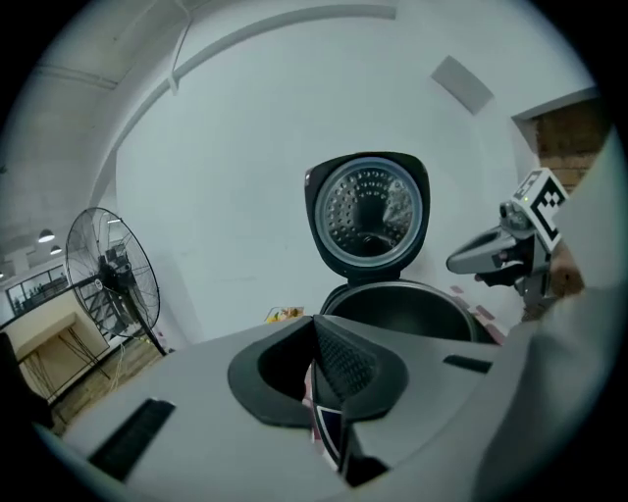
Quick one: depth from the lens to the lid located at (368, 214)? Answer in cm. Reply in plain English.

The distance from the camera to the lid located at (368, 214) comes out to 29.8 cm.

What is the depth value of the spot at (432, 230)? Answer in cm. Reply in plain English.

The depth of the spot at (432, 230) is 44.4 cm.

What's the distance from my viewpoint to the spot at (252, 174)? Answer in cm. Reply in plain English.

In this image, the depth of the spot at (252, 174) is roughly 48.8 cm.

